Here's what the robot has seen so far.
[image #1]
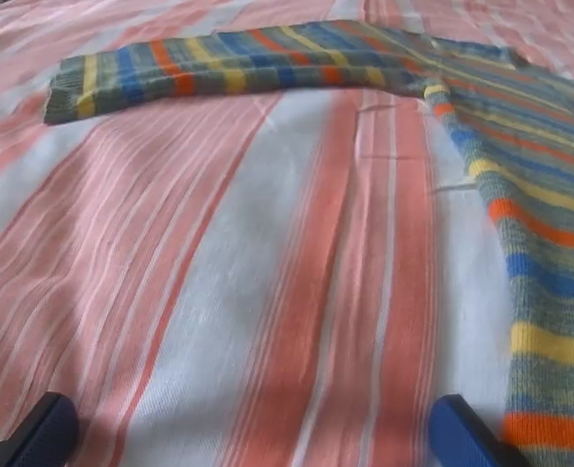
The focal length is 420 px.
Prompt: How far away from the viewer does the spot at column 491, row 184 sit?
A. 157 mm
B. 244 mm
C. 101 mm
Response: A.

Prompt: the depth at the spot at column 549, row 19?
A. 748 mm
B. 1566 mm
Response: A.

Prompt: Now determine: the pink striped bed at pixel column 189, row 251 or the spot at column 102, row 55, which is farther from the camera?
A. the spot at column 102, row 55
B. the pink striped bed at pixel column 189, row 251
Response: A.

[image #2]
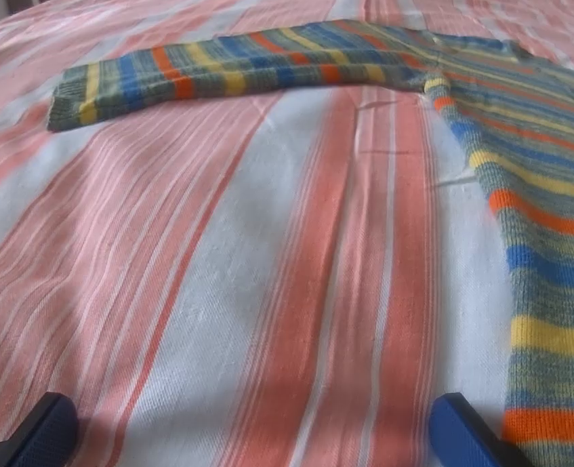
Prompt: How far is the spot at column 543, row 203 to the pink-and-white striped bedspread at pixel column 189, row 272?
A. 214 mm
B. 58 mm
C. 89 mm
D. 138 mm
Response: D.

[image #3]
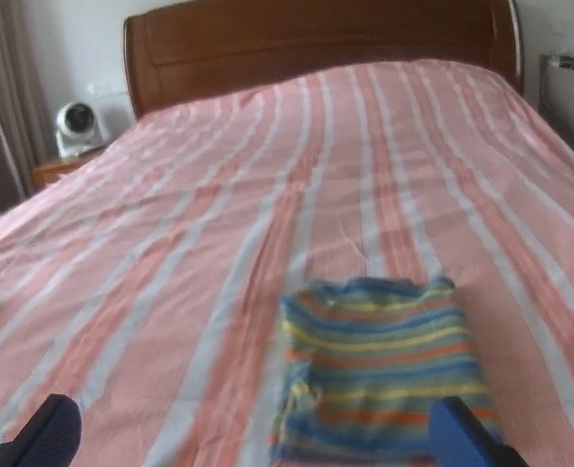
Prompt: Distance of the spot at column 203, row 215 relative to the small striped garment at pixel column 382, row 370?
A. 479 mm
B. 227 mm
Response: A.

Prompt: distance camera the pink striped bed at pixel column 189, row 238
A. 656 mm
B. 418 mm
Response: A.

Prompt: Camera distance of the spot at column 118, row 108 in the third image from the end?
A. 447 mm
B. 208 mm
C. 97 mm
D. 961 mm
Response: B.

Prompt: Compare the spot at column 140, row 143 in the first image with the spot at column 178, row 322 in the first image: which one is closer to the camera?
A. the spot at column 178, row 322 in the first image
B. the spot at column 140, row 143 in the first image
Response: A.

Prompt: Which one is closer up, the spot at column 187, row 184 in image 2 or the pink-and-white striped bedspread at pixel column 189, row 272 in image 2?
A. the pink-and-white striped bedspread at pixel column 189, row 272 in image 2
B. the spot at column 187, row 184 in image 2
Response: A.

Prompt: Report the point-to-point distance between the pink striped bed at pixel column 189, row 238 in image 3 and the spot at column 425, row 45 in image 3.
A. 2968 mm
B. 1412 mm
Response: B.

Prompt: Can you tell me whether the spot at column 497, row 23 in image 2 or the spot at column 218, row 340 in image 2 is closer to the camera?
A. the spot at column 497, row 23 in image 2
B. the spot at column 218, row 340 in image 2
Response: B.

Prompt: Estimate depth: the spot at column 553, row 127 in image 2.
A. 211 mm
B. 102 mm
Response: A.

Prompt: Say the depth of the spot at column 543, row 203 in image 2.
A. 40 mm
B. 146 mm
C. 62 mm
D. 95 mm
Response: B.

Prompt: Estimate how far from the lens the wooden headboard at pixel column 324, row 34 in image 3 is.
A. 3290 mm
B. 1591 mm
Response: B.

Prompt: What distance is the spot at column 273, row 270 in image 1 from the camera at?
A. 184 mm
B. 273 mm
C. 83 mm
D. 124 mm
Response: D.

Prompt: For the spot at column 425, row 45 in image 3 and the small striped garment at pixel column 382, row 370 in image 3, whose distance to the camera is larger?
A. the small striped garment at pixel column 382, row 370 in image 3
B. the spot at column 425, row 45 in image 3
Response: B.

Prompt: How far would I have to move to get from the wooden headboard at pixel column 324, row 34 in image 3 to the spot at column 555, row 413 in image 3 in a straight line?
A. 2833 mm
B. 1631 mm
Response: B.

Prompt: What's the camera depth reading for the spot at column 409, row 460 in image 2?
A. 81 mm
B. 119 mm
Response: A.

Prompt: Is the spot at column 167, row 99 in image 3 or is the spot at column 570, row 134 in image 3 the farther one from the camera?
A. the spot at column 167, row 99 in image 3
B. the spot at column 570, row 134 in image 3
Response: A.

